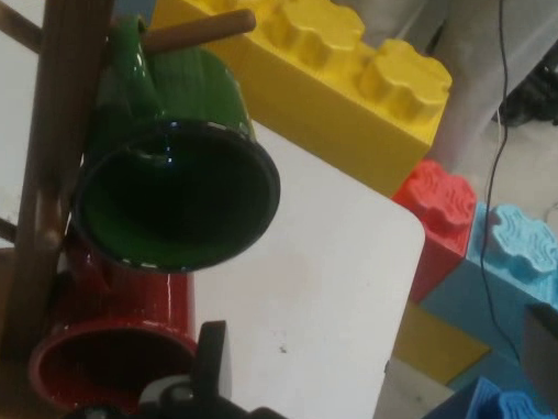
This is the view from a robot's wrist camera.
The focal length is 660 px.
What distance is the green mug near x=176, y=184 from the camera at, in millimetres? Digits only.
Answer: 349
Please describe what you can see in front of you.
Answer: A green mug and a red mug hang on a wooden rack beside a white surface, with large yellow, red and blue toy-style bricks around it.
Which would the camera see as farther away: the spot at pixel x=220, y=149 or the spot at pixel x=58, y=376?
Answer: spot at pixel x=58, y=376
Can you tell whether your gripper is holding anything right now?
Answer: Nothing clearly in its grip
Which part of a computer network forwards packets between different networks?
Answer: A router
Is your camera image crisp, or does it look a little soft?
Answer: A little soft
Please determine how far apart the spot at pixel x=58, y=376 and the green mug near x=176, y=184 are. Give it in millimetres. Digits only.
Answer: 144
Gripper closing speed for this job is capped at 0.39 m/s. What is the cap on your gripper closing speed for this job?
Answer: My gripper closing speed is capped at 0.39 m/s.
